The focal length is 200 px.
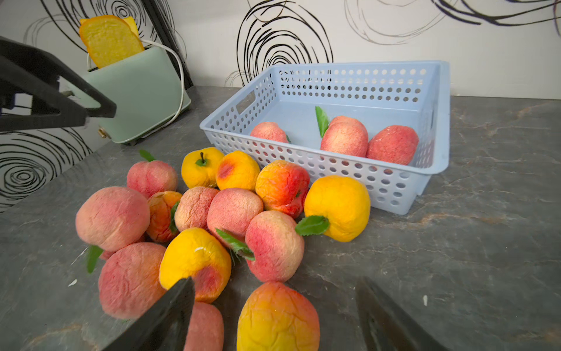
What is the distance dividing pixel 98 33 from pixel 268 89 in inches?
14.96

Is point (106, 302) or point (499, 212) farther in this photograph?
point (499, 212)

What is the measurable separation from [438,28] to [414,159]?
11.21 inches

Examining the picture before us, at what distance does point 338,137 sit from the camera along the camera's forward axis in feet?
0.878

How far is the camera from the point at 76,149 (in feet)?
1.893

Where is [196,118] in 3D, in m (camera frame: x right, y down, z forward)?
(-0.220, -0.146, 0.555)

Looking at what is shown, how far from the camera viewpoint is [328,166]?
0.246 meters

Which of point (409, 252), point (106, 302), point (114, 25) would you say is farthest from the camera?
point (114, 25)

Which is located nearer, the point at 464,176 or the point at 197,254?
the point at 197,254

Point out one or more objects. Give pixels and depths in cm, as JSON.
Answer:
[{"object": "orange-red peach", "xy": [278, 319], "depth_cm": 14.4}]

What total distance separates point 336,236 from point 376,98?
0.301 meters

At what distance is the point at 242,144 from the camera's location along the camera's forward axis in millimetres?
309

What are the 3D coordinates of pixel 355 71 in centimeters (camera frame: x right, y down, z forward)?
(16.0, -18.8, 38.4)

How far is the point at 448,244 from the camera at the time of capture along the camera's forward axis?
0.697ft

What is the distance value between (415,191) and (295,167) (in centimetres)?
13.2

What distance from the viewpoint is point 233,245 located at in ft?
0.681

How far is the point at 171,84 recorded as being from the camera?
53.0cm

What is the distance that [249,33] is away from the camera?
572 millimetres
